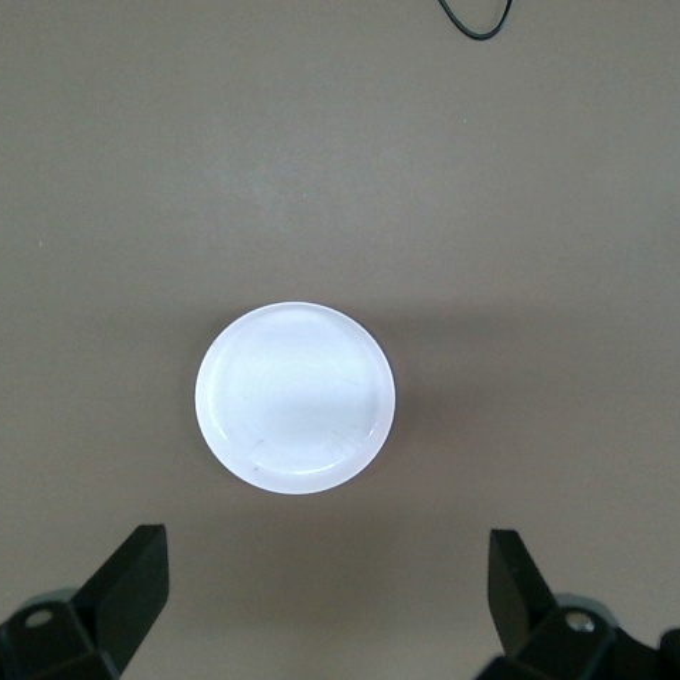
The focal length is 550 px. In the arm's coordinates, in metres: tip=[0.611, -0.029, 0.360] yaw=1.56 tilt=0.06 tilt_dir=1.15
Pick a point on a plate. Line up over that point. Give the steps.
Plate: pixel (295, 386)
Going straight down, the gripper lands at: (331, 352)
Offset right in the picture ≈ -0.035 m
Offset up in the picture ≈ -0.031 m
Picture right, in the arm's axes = (cos(yaw), sin(yaw)) = (cos(1.56), sin(1.56)) = (0.011, 1.000)
Picture up, in the arm's axes = (-sin(yaw), cos(yaw)) = (-1.000, 0.011)
Move = offset right · picture right + offset up · picture up = -0.035 · (0.011, 1.000) + (-0.031) · (-1.000, 0.011) = (0.031, -0.035) m
Goal = tip + move = (0.611, -0.029) + (0.031, -0.035) = (0.642, -0.064) m
Length of the move = √(0.031² + (-0.035)²) = 0.047 m
Lined up to begin with (within 0.02 m)? 0.047 ≥ 0.02, so no
